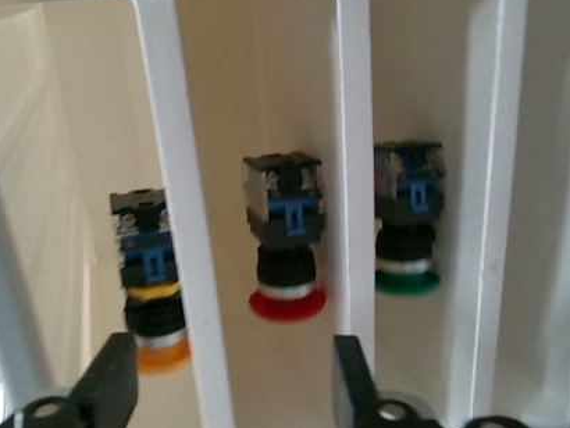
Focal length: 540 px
What is the distance between the camera and the surface at [168, 261]?
roughly 22.6 cm
I need to know: is the surface at [376, 410] nearer the camera than the surface at [466, 9] is? (Y/N)
Y
How far would I have to move to get from the surface at [484, 355] to the surface at [168, 261] in a straight line?
roughly 15.9 cm
Which of these two is further from the camera: the surface at [469, 3], the surface at [484, 355]?
the surface at [484, 355]
